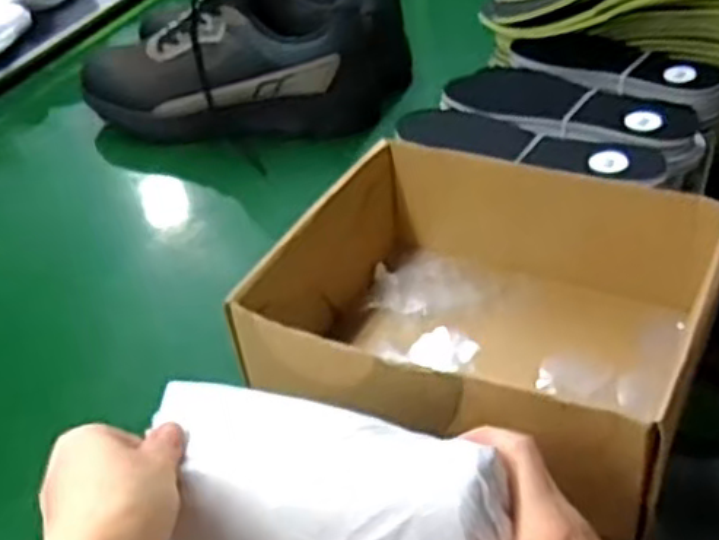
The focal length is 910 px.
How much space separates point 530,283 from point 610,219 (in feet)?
0.257

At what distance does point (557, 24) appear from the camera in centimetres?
85.7

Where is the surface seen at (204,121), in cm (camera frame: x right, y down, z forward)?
(-15.7, -15.1, 93.0)

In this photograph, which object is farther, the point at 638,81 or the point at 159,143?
the point at 159,143

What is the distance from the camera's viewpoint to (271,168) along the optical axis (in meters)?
0.894

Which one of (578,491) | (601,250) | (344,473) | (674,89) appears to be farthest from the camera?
(674,89)

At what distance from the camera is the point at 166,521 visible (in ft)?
1.266

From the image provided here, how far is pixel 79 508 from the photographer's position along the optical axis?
0.363 metres

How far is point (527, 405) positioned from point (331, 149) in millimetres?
477

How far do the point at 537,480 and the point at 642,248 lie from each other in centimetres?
28.1

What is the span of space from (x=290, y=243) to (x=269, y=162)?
1.054ft

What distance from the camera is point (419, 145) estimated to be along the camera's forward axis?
0.681 meters

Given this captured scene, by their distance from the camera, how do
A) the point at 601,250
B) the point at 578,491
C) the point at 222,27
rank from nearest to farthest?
the point at 578,491 < the point at 601,250 < the point at 222,27

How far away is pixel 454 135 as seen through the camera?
70.9 cm

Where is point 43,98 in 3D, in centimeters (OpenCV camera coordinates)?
(-37.7, -20.4, 109.6)

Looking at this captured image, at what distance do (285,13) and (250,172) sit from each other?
0.604 ft

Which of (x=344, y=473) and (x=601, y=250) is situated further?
(x=601, y=250)

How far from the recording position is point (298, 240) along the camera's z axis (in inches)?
23.69

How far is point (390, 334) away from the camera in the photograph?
0.645m

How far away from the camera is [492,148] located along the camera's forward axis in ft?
2.283

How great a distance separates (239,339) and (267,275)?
4.4 cm

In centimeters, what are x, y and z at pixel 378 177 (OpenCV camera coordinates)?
(1.4, -7.0, 68.2)

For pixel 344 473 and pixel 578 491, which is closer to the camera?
pixel 344 473
